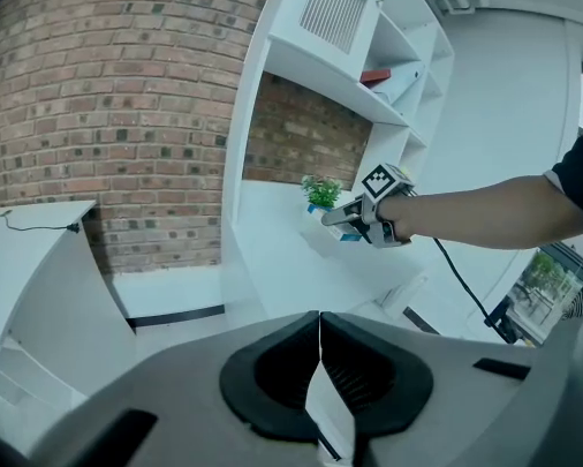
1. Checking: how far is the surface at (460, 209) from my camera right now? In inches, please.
roughly 7.2 in
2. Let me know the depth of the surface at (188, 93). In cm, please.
roughly 49.0 cm
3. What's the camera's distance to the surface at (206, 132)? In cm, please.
roughly 59.4 cm
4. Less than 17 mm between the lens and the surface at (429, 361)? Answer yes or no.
no
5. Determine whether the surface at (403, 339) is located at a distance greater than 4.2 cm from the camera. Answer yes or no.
yes
